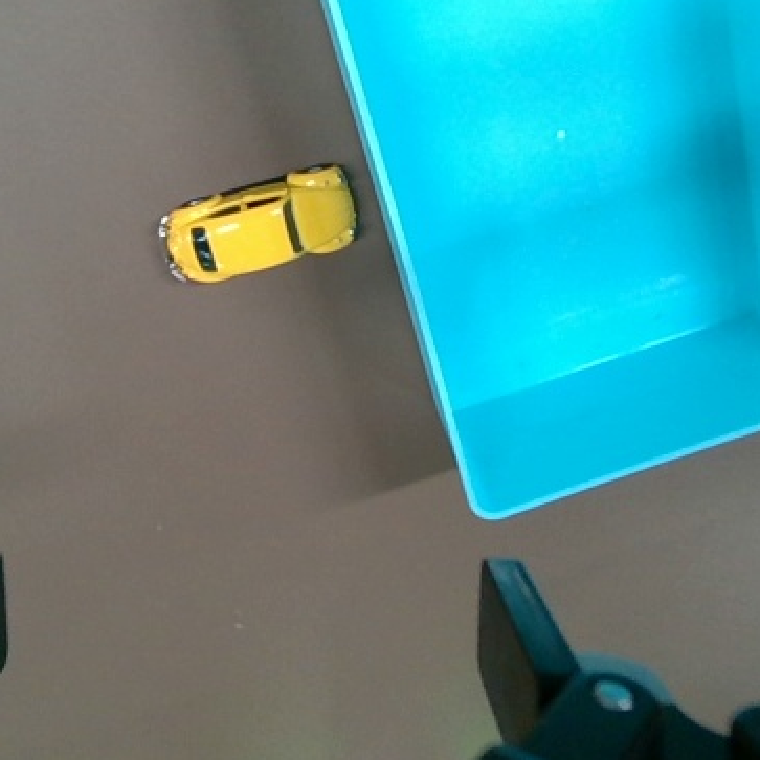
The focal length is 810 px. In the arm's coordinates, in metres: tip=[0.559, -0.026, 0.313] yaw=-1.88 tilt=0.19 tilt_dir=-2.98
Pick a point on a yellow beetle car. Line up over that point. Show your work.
Yellow beetle car: pixel (254, 227)
Spot straight below the gripper: (231, 240)
Gap right in the picture ≈ 0.013 m
Gap up in the picture ≈ 0.006 m
Picture right, in the arm's axes = (cos(yaw), sin(yaw)) = (cos(-1.88), sin(-1.88)) = (-0.304, -0.953)
Picture up, in the arm's axes = (-sin(yaw), cos(yaw)) = (0.953, -0.304)
Move = gap right × picture right + gap up × picture up = 0.013 × (-0.304, -0.953) + 0.006 × (0.953, -0.304) = (0.002, -0.014) m
New position = tip + move = (0.559, -0.026) + (0.002, -0.014) = (0.561, -0.040) m
Length of the move = √(0.002² + (-0.014)²) = 0.014 m
Lined up to begin with (within 0.02 m)? 0.014 < 0.02, so yes
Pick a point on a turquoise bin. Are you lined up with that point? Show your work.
Turquoise bin: pixel (604, 1)
Spot straight below the gripper: (231, 240)
Gap right in the picture ≈ 0.211 m
Gap up in the picture ≈ 0.125 m
Picture right, in the arm's axes = (cos(yaw), sin(yaw)) = (cos(-1.88), sin(-1.88)) = (-0.304, -0.953)
Picture up, in the arm's axes = (-sin(yaw), cos(yaw)) = (0.953, -0.304)
Move = gap right × picture right + gap up × picture up = 0.211 × (-0.304, -0.953) + 0.125 × (0.953, -0.304) = (0.055, -0.239) m
New position = tip + move = (0.559, -0.026) + (0.055, -0.239) = (0.614, -0.265) m
Length of the move = √(0.055² + (-0.239)²) = 0.245 m
Lined up (within 0.02 m)? 0.245 ≥ 0.02, so no
